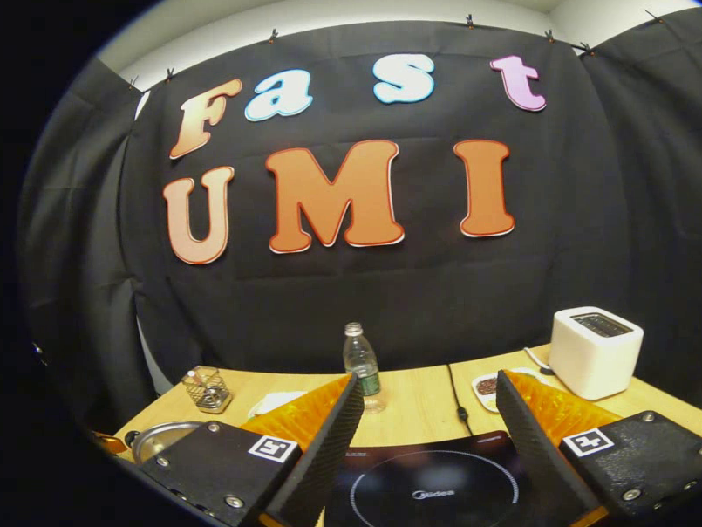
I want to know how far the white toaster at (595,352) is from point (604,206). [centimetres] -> 62.7
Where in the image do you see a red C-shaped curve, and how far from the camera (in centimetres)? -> No red C-shaped curve in this image
